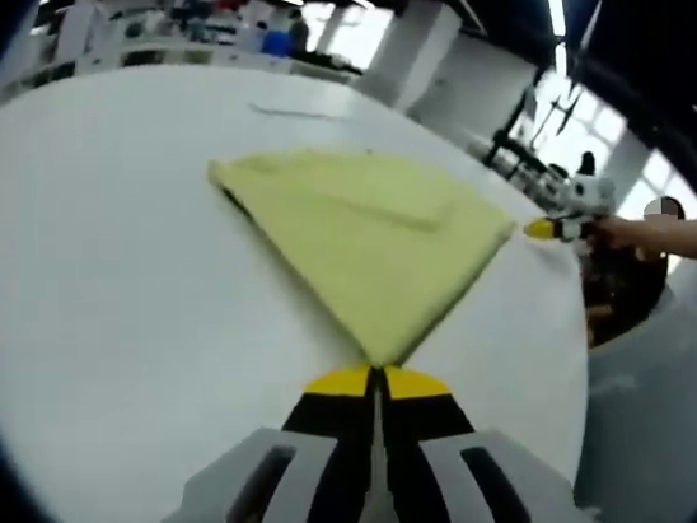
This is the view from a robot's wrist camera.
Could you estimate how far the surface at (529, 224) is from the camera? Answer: Close to 14.2 inches.
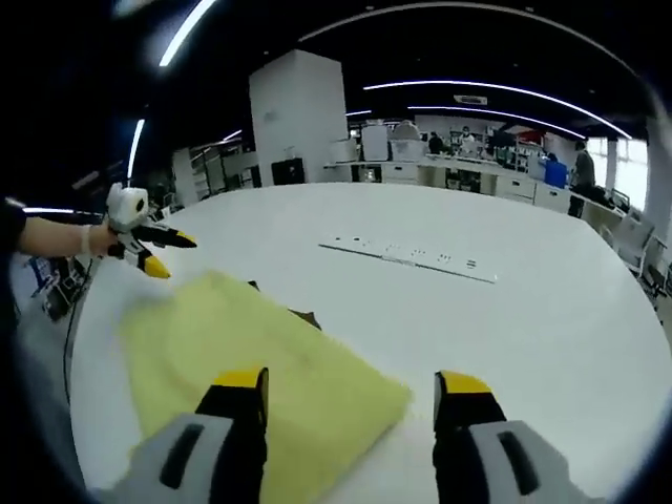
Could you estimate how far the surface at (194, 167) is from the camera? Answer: Close to 175.3 inches.
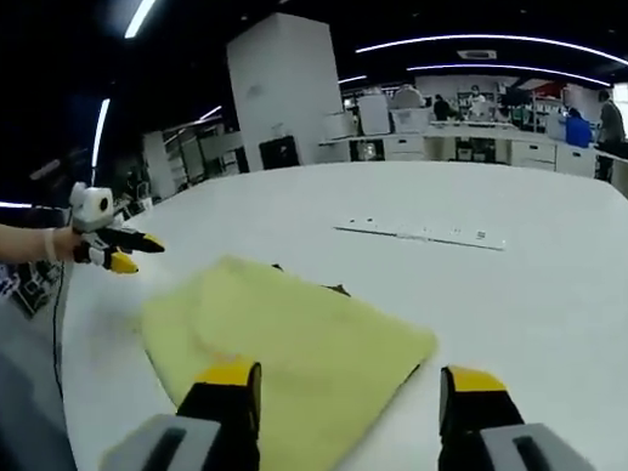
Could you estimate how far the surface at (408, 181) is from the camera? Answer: Close to 26.3 inches.
